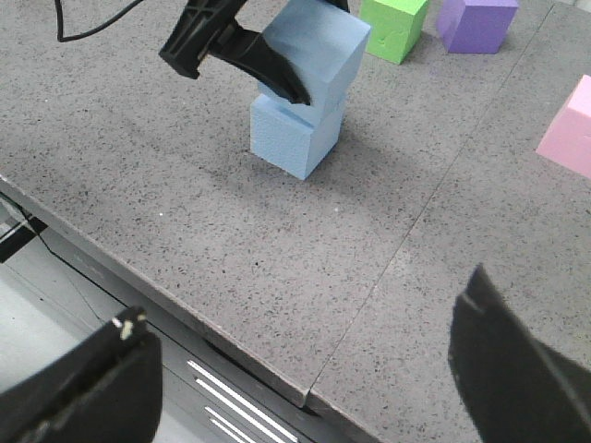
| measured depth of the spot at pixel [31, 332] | 1095 mm |
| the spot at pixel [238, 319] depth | 328 mm |
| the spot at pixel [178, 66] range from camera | 284 mm |
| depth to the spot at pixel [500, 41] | 527 mm |
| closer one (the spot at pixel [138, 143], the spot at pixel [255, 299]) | the spot at pixel [255, 299] |
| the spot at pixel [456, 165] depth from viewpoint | 432 mm |
